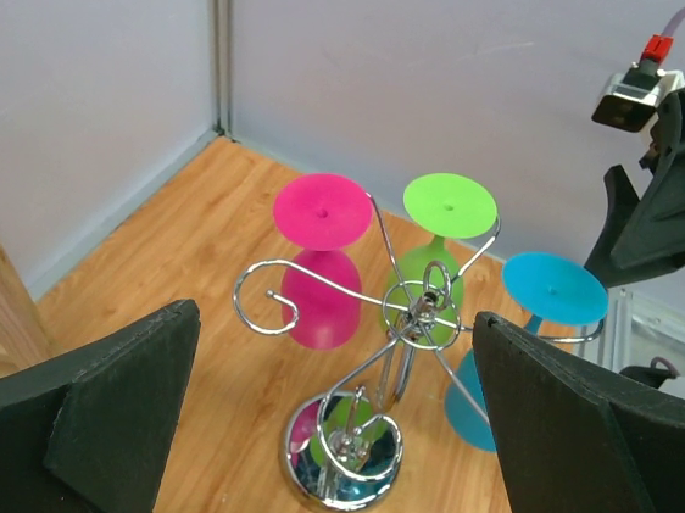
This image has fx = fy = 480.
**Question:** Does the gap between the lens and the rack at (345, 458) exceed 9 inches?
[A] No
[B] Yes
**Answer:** B

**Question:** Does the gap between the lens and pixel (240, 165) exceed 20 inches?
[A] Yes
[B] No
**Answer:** A

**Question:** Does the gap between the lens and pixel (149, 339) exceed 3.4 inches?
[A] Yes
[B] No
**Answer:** A

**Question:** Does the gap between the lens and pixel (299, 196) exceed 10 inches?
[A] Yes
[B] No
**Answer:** A

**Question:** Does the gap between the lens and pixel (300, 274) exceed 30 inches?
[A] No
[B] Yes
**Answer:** A

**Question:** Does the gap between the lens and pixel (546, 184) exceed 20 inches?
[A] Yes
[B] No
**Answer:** A

